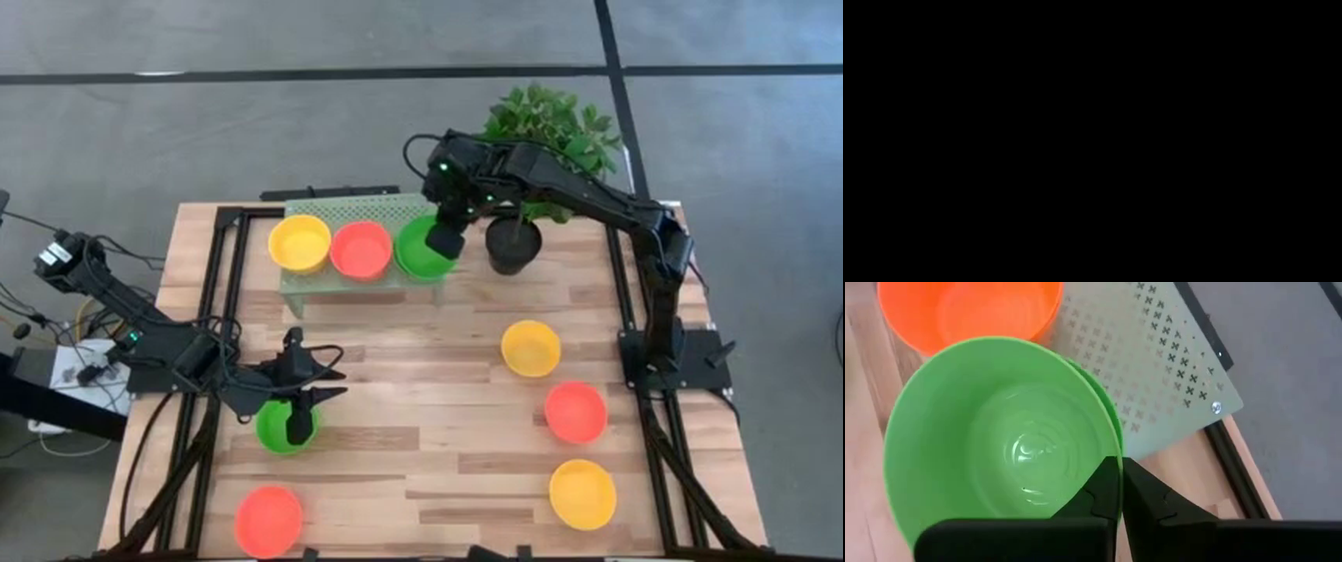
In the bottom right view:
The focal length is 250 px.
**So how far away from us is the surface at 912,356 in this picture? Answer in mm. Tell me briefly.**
The surface at 912,356 lies at roughly 348 millimeters from the camera.

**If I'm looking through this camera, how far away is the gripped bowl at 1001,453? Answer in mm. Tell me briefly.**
The gripped bowl at 1001,453 sits 139 millimeters from the camera.

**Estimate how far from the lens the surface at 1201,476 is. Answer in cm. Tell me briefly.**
The surface at 1201,476 is at a depth of 33.3 centimeters.

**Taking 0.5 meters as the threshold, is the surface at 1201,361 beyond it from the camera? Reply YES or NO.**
NO

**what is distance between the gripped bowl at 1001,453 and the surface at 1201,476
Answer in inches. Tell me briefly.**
Between the gripped bowl at 1001,453 and the surface at 1201,476, the distance is 10.9 inches.

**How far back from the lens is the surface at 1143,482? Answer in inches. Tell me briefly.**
The distance between the lens and the surface at 1143,482 is 3.2 inches.

